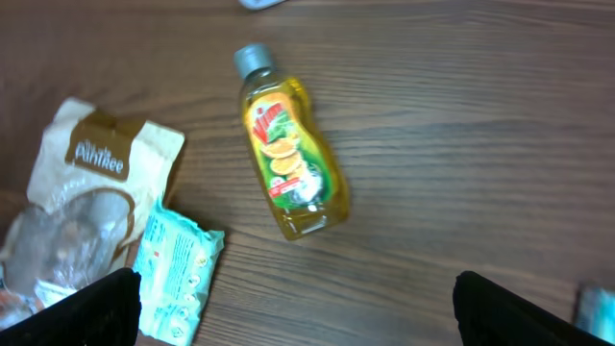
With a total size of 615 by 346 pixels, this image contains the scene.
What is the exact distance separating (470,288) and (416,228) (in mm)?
178

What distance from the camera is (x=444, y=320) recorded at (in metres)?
0.247

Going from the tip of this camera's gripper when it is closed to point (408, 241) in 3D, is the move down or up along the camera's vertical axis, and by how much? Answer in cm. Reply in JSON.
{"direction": "down", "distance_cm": 2.3}

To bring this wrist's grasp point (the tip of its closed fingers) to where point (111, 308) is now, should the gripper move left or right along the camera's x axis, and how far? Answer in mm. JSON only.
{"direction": "left", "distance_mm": 51}

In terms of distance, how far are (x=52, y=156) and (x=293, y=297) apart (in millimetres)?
274

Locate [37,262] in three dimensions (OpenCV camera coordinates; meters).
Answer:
(-0.243, 0.083, 0.281)

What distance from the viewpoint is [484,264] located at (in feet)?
0.804

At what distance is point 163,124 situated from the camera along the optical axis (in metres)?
0.310

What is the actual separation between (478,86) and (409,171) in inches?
3.56

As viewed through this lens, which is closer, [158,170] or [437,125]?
[437,125]

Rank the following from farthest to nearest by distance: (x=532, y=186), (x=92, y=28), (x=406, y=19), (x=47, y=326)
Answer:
(x=92, y=28) > (x=406, y=19) > (x=532, y=186) > (x=47, y=326)

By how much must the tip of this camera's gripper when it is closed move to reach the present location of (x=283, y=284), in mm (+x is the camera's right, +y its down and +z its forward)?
(-18, 65, 179)

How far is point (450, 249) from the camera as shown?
251mm

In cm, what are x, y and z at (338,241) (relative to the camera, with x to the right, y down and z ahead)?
(2.9, 6.0, 26.8)

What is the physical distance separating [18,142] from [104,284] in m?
0.379

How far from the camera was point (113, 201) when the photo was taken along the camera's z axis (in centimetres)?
29.8

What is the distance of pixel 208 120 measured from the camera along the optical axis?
0.988 feet

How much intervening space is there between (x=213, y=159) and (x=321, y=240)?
0.127 m

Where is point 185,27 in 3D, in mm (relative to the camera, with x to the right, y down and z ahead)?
(-121, -147, 315)

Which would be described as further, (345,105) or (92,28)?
(92,28)

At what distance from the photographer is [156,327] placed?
10.70 inches

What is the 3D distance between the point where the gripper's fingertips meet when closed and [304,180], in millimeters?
140

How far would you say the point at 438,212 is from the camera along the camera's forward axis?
0.836 ft

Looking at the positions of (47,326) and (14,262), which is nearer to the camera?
(47,326)

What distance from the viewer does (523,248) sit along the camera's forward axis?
0.241m

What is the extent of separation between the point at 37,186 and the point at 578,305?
475 millimetres

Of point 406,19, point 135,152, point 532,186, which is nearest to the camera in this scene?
point 532,186
